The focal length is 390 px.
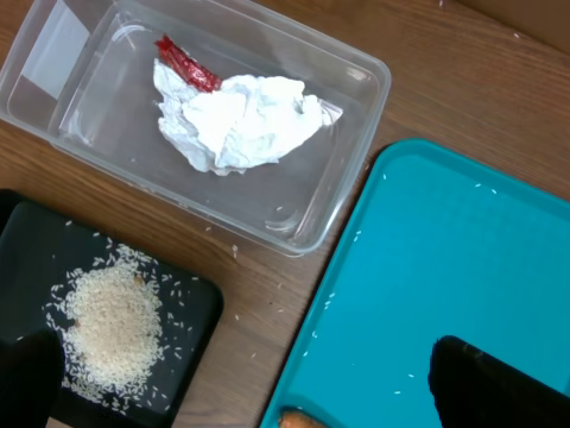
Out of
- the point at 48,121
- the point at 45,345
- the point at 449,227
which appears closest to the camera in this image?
the point at 45,345

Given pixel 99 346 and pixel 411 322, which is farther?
pixel 411 322

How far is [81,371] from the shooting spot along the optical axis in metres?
0.394

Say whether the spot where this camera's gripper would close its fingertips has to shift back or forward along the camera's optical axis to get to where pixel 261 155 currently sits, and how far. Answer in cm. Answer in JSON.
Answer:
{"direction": "forward", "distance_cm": 30.2}

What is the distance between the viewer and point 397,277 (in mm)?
434

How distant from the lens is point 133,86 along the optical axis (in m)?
0.420

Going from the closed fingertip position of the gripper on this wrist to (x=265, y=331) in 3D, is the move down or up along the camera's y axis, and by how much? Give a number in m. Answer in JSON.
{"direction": "down", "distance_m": 0.094}

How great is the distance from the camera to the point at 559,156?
0.467 metres

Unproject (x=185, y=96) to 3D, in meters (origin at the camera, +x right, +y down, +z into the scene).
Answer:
(-0.100, -0.118, 0.381)

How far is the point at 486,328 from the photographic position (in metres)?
0.440

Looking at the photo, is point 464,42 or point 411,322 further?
point 464,42

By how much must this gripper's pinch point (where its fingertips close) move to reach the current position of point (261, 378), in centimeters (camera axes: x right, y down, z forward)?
(-1.6, 14.4, 32.1)

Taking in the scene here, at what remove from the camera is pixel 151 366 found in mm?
401

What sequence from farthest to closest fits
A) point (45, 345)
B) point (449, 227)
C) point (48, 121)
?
point (449, 227) → point (48, 121) → point (45, 345)

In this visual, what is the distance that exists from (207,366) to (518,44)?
0.511 m

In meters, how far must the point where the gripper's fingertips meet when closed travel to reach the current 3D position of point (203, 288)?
0.333

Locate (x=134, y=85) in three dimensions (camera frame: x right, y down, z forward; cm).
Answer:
(-17.0, -14.5, 42.0)

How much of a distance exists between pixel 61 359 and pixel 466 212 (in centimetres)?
44.0

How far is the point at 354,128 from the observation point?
0.438 meters

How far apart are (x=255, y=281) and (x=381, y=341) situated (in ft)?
0.495

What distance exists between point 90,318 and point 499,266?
0.449m

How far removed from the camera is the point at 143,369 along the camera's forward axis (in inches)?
15.74

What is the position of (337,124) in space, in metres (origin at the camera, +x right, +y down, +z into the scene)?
(0.058, -0.100, 0.439)

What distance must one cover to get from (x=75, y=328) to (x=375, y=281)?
330 millimetres

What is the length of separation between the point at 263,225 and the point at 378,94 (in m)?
0.175

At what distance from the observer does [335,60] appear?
14.05 inches

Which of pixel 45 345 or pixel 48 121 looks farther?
pixel 48 121
